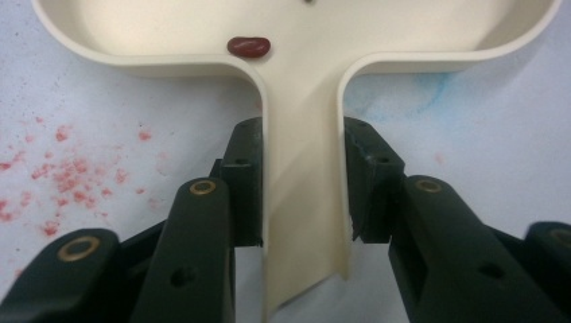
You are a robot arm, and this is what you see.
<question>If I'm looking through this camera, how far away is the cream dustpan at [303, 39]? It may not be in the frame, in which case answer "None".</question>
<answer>10.7 centimetres, roughly.</answer>
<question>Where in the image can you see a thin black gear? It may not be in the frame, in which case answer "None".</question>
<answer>None</answer>
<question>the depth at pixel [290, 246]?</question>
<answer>Roughly 10.0 centimetres from the viewpoint.</answer>
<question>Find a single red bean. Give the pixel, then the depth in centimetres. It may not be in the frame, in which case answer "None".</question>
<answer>[249, 45], 10.1 centimetres</answer>
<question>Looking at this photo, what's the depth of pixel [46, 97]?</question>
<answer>It's about 11.4 centimetres away.</answer>
